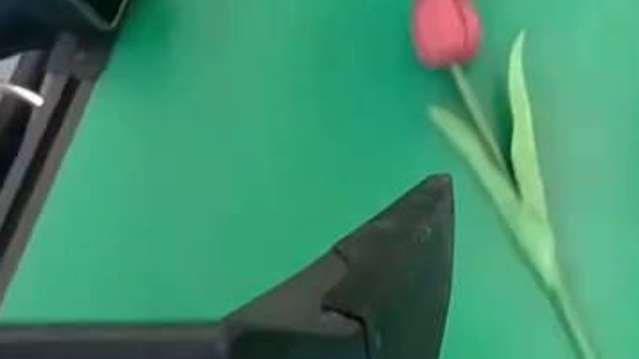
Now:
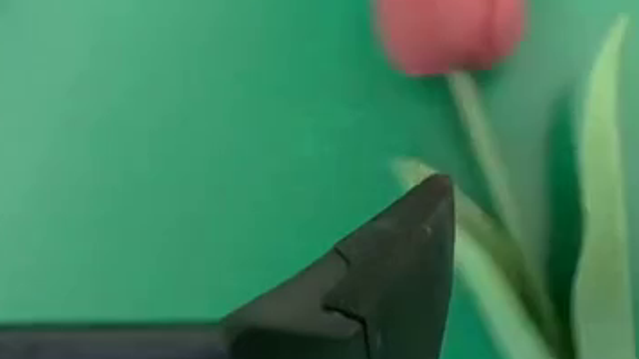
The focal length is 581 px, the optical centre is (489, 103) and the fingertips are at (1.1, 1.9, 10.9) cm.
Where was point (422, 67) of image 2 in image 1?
[436, 63]
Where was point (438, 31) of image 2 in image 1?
[442, 46]
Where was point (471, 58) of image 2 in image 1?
[457, 57]
